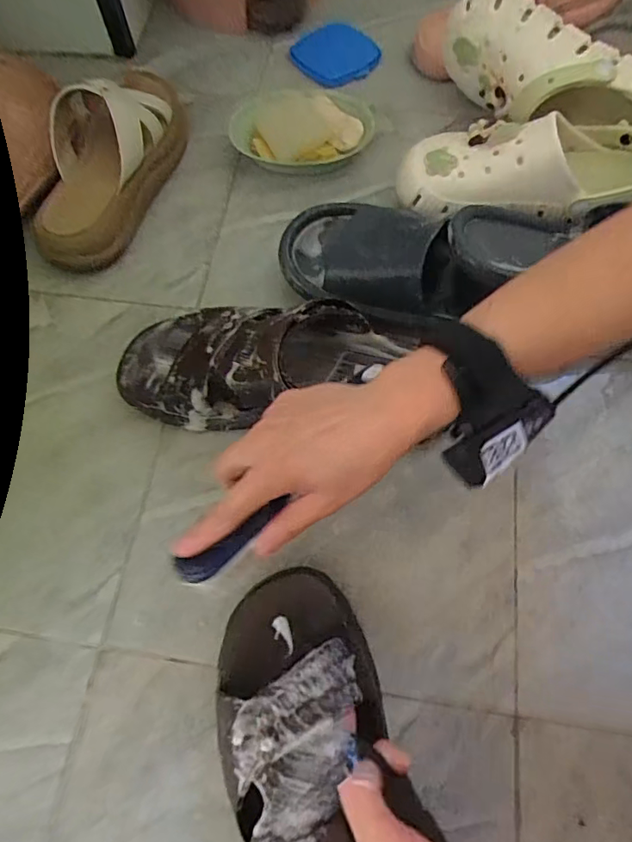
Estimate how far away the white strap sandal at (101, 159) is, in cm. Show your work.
Edge pixels: (129, 70), (94, 272)
Physical span: about 20.9 cm
Span in the image = sqrt((129 - 94)^2 + (272 - 70)^2) = 205 px
Focal length: about 530 px
Depth = focal length * physical span / span in the image = 530 * 20.9 / 205 = 54.0 cm
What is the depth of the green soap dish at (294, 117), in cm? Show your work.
Edge pixels: (227, 128), (374, 128)
Physical span: about 15.9 cm
Span in the image = 374 - 227 = 147 px
Depth = focal length * physical span / span in the image = 530 * 15.9 / 147 = 57.3 cm
